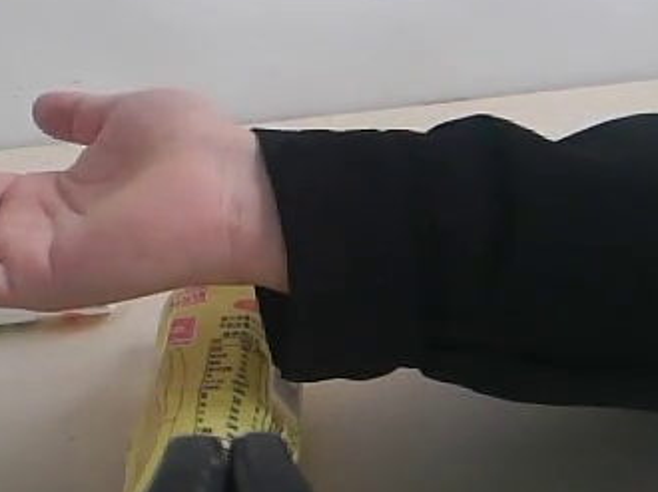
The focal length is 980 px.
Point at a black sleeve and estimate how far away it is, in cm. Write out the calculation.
Pixel: (649, 261)
Edge pixels: (557, 142), (557, 401)
Apparent span = 401 - 142 = 259 px
True span: about 7.8 cm
Depth = focal length * true span / apparent span = 980 * 7.8 / 259 = 29.5 cm
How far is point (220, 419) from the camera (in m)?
0.325
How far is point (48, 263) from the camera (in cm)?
29.9
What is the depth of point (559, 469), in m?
0.378
